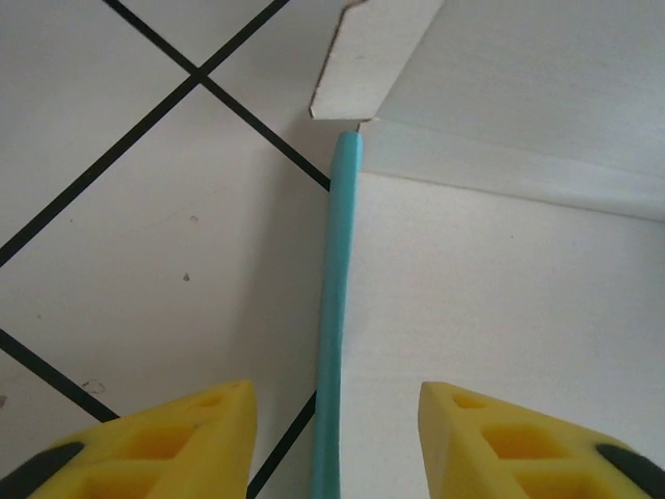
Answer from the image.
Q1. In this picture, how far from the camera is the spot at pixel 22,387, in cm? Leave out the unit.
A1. 11

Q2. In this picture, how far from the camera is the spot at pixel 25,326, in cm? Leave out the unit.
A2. 12

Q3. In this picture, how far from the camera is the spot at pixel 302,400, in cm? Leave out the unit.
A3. 13

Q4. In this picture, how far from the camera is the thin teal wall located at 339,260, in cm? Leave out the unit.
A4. 14

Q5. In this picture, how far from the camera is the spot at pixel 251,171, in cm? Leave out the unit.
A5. 14

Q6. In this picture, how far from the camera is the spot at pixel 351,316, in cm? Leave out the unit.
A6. 14

